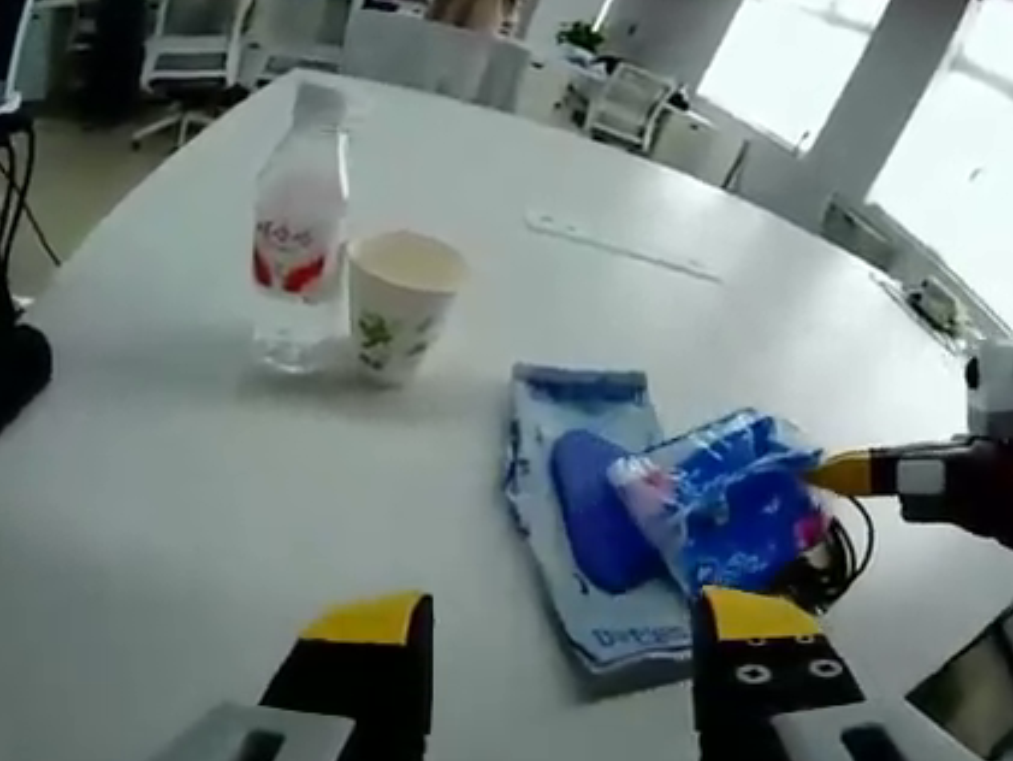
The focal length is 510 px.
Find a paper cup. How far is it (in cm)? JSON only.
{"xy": [407, 292], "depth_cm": 26.2}
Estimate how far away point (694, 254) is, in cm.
73.9
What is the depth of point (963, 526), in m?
0.244
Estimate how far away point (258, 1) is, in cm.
167.8
